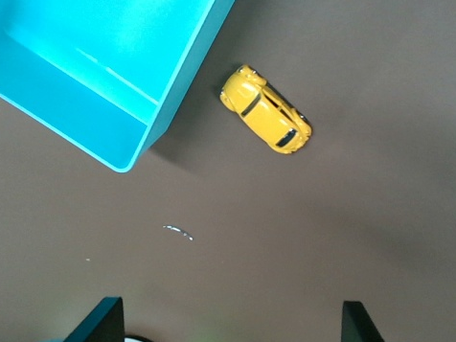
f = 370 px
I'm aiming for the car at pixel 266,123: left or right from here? Should be right.
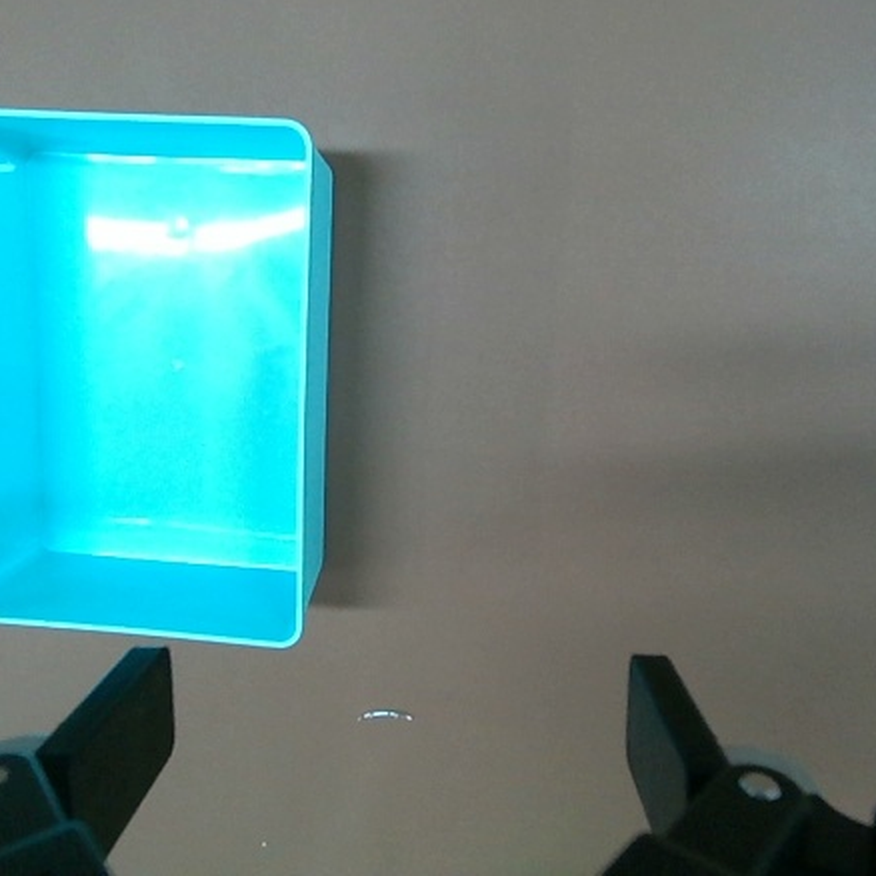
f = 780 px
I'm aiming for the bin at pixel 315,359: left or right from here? Should be left.
